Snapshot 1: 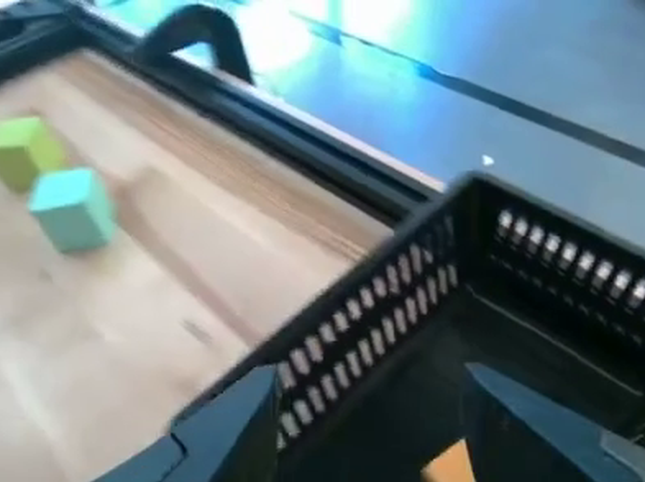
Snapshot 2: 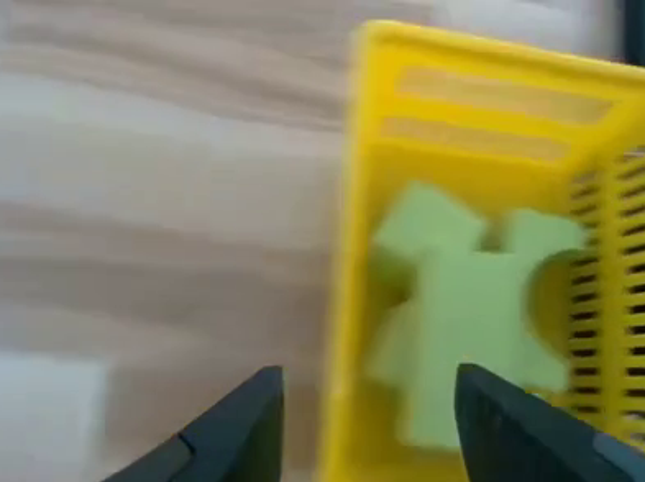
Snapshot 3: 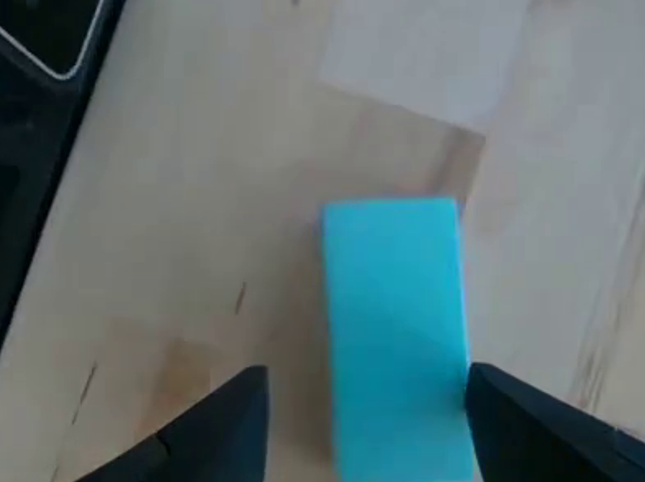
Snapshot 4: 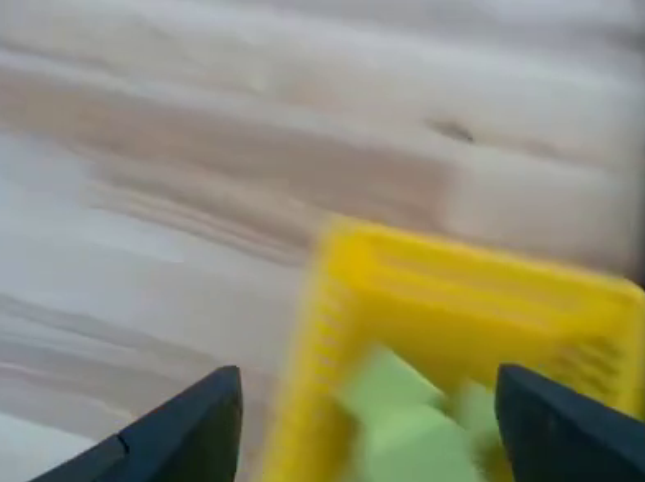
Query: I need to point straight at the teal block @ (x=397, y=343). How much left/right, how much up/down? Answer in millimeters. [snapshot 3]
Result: Move 4 mm to the right and 8 mm up.
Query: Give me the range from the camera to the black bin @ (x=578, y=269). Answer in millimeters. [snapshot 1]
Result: The depth is 205 mm.
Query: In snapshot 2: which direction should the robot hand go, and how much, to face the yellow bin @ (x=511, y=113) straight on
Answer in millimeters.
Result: 56 mm to the right and 50 mm up, roughly.
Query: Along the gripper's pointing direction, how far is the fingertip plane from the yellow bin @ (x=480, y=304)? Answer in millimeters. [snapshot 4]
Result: Around 110 mm forward.
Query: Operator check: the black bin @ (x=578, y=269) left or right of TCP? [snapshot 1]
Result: Right, I think.
